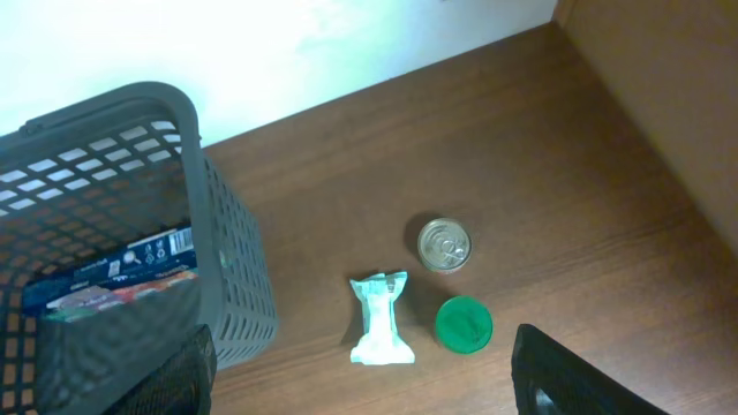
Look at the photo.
Exercise: find the lateral displacement from the fingertips to the tin can. Report lengths in inches. Write numbers in words.

Four inches right

